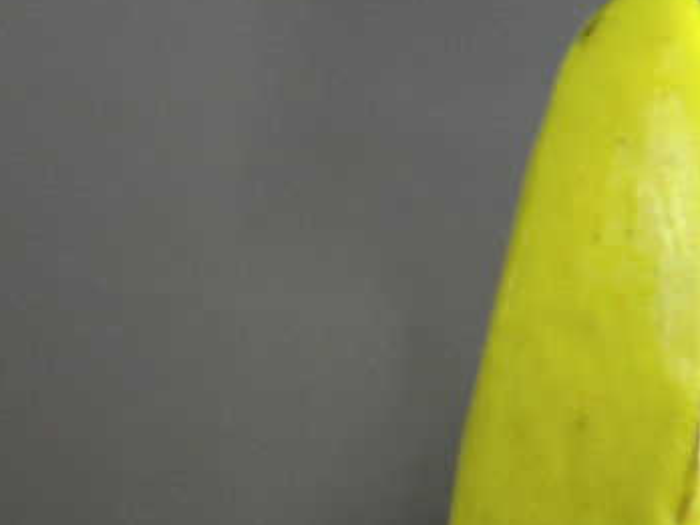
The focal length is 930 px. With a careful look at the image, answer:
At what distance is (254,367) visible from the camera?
388 mm

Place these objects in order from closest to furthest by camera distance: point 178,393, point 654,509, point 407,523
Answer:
point 654,509 → point 407,523 → point 178,393

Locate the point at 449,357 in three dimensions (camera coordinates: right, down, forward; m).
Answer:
(0.040, 0.038, 0.367)

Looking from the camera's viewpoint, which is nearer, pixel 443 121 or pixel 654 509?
pixel 654 509

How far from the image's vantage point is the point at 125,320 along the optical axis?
1.323 ft

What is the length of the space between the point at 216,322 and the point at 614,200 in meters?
0.29

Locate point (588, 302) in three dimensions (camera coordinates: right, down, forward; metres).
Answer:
(0.031, 0.005, 0.118)

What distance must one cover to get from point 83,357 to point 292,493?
107mm

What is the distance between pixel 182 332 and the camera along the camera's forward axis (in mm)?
397

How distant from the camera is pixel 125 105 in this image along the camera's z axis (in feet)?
1.34

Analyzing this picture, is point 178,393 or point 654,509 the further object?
point 178,393

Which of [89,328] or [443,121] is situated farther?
[89,328]

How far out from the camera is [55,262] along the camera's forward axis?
413 millimetres

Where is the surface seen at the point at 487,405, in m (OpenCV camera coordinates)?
(0.019, 0.020, 0.126)

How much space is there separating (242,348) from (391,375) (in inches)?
2.50

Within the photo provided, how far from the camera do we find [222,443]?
0.39 m

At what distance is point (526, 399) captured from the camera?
12.1 cm

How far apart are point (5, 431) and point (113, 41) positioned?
173 millimetres

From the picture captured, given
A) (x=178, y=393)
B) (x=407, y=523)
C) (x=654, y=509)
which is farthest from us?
(x=178, y=393)

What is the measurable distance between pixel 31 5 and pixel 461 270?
0.735ft

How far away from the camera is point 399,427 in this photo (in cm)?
37.1

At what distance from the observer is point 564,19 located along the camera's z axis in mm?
364
